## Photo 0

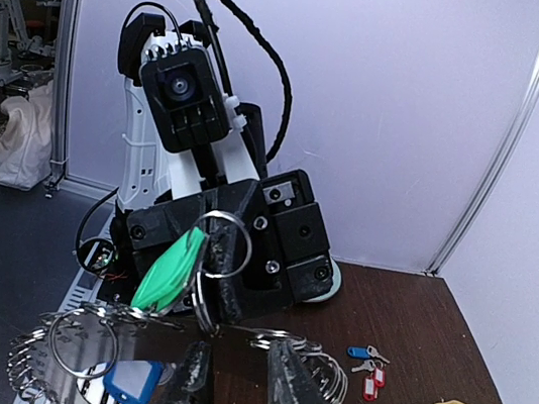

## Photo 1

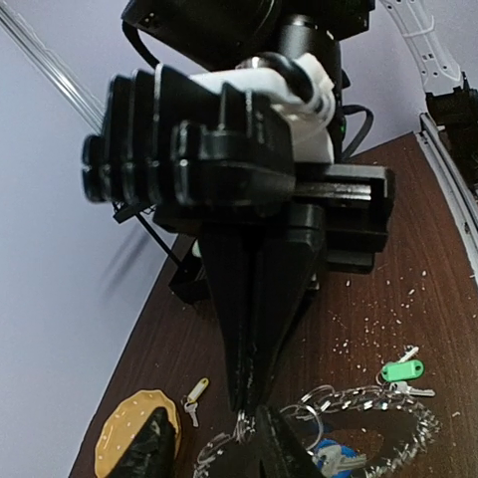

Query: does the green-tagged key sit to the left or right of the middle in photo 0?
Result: left
